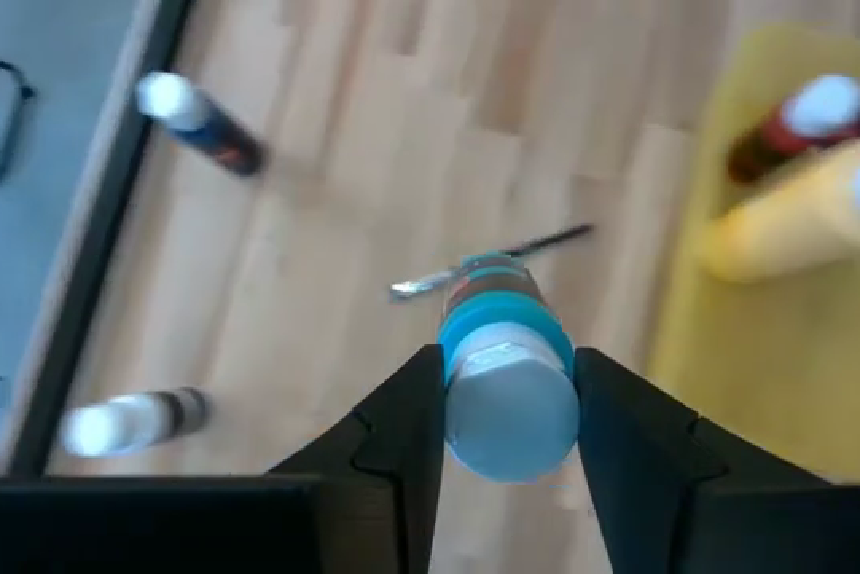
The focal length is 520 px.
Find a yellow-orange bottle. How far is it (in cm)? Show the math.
Position in the image: (851, 206)
Edges: (823, 155), (850, 256)
Apparent size = √((850 - 823)² + (256 - 155)²) = 105 px
True size ≈ 4.8 cm
Distance = focal length · true size / apparent size = 520 · 4.8 / 105 = 23.8 cm
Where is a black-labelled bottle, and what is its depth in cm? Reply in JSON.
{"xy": [175, 102], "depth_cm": 29.3}
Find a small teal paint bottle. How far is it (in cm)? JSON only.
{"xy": [508, 348], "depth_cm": 9.7}
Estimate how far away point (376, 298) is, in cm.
37.3
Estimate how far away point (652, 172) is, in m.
0.373
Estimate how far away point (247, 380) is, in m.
0.371
